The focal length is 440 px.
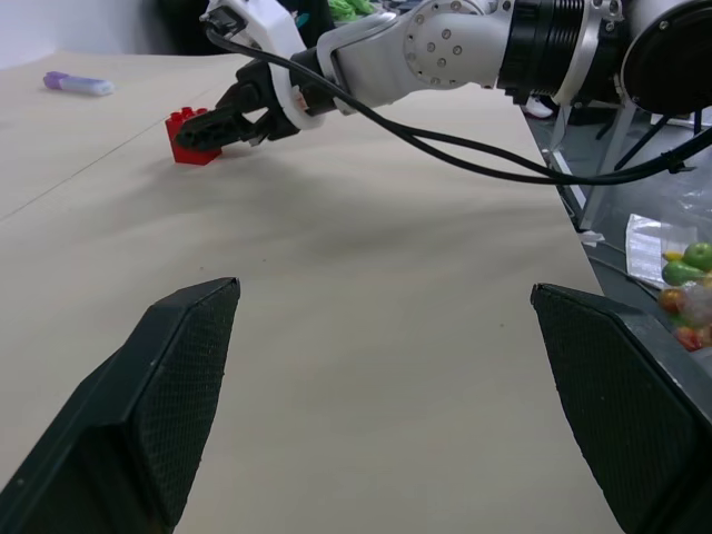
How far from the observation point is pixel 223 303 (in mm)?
90

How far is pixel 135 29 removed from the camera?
878 mm

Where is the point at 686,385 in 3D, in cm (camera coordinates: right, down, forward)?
(4.6, 1.6, 6.1)

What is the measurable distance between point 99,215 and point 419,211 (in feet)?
0.762

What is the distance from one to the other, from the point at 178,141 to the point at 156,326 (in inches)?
13.52

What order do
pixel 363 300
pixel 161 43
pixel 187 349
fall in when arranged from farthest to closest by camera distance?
pixel 161 43 > pixel 363 300 > pixel 187 349

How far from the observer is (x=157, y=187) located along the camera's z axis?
35.3cm

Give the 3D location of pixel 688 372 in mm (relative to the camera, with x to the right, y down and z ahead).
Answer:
(48, 15, 63)

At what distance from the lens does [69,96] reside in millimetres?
594

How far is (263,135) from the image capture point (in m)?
0.360

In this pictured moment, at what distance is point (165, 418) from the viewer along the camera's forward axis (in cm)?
6.4

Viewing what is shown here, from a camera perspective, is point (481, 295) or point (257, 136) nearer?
point (481, 295)

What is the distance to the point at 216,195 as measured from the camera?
334 millimetres

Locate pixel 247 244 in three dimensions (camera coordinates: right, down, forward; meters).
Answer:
(-0.069, -0.015, 0.278)

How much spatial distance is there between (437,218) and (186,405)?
9.60 inches

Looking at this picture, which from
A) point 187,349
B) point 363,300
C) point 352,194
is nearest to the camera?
point 187,349

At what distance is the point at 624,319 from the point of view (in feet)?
0.241

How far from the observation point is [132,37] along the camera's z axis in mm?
875

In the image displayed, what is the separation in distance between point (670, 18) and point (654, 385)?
24.7cm

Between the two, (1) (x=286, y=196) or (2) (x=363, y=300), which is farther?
(1) (x=286, y=196)

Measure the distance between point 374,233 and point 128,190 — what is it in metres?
0.209

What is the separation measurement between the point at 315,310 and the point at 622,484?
16.9 centimetres

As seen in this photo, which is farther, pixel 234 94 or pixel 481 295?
pixel 234 94
